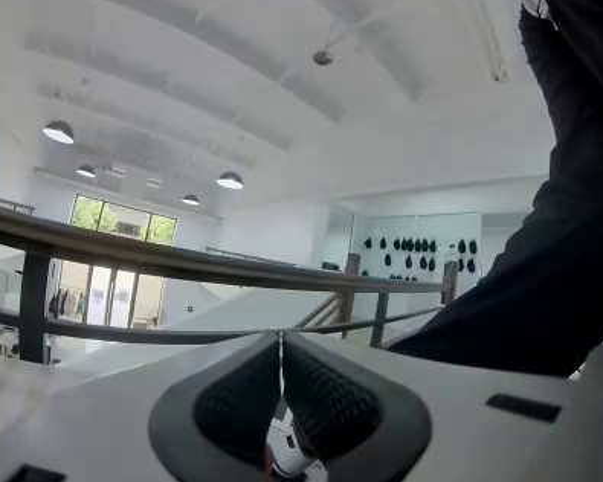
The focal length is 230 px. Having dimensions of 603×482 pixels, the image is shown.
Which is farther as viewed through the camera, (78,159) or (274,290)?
(78,159)

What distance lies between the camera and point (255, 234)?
229.42 inches

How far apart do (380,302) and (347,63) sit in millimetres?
3055

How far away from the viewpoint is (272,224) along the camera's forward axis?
211.18 inches

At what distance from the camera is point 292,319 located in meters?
2.688

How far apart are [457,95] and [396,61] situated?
93.0 cm

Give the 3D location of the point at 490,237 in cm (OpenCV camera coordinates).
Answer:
(562.6, -2.6, 593.5)

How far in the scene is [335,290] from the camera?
961 mm

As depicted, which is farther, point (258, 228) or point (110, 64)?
point (258, 228)

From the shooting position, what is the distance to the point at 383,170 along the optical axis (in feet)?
10.568

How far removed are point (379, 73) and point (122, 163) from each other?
20.221ft

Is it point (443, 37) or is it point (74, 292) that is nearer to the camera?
point (443, 37)

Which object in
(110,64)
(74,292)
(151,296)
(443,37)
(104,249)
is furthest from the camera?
(151,296)

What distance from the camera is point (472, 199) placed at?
347.8cm

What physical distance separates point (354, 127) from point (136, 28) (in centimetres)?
378.0

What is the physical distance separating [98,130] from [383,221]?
7.552m

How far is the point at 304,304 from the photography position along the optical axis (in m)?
2.833

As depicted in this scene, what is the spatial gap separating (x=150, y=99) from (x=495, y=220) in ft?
28.574

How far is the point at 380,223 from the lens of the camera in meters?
5.252

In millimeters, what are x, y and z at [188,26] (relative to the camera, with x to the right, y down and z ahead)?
(-1402, -2758, 2042)

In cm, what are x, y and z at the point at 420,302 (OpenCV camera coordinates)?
(227.4, 119.4, 417.3)

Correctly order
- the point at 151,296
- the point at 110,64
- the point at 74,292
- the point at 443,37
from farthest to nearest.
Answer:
the point at 151,296 > the point at 74,292 > the point at 110,64 > the point at 443,37

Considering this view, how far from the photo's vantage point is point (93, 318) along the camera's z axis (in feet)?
19.258
